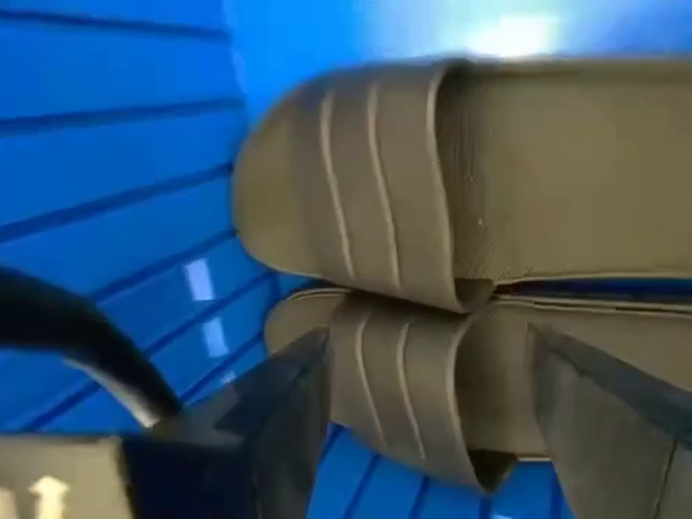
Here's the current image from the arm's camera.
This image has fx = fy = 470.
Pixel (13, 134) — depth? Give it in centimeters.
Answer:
It's roughly 16.2 centimeters from the lens.
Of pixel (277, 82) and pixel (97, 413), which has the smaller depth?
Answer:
pixel (97, 413)
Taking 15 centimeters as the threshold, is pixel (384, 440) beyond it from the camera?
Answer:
Yes.
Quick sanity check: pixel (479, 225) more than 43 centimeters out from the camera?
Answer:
No.
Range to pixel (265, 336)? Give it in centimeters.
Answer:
Maybe 26.7 centimeters.
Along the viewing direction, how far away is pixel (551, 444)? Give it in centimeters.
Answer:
It's roughly 8.8 centimeters from the lens.
